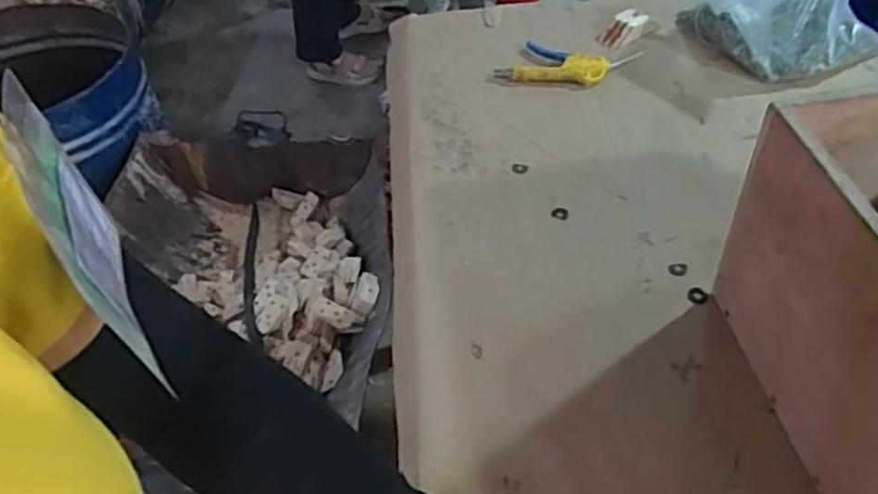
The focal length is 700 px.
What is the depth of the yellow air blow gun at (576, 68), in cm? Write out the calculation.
Endpoints: (494, 70), (622, 66)
Actual span ≈ 17.2 cm
Apparent span = √((622 − 494)² + (70 − 66)²) = 128 px
Depth = focal length × actual span / apparent span = 700 × 17.2 / 128 = 94.1 cm
